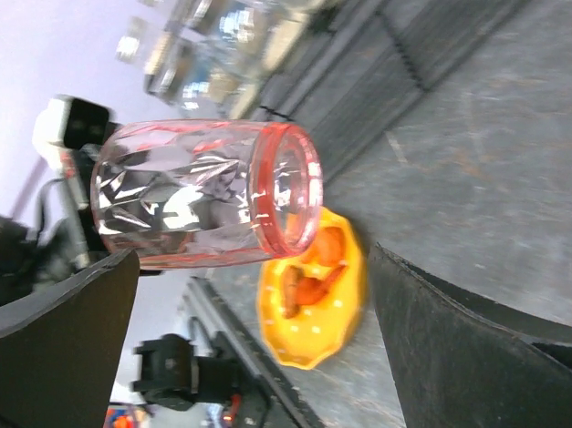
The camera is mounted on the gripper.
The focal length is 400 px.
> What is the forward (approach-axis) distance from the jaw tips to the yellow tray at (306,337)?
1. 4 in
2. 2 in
1.
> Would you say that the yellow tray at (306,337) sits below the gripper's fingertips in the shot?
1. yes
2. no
1.
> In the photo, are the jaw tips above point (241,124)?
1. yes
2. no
2.
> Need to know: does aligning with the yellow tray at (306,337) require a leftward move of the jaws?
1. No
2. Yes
1.
